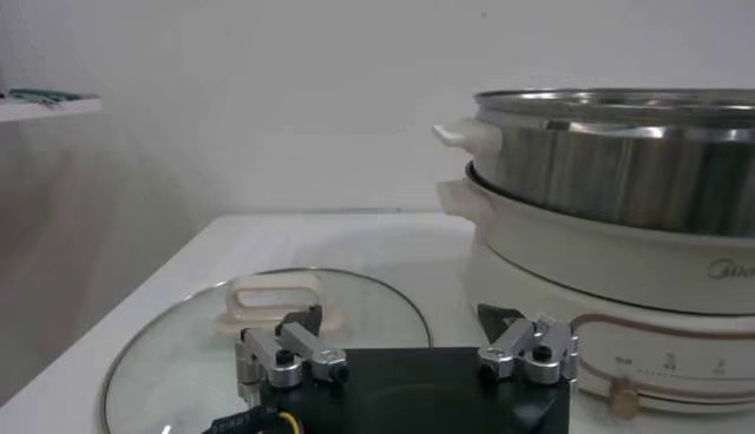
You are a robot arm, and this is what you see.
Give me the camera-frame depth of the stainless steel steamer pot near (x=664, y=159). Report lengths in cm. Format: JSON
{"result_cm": 22.3}
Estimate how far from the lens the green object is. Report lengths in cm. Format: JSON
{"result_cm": 47.1}
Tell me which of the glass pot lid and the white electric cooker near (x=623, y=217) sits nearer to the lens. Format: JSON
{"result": "white electric cooker"}
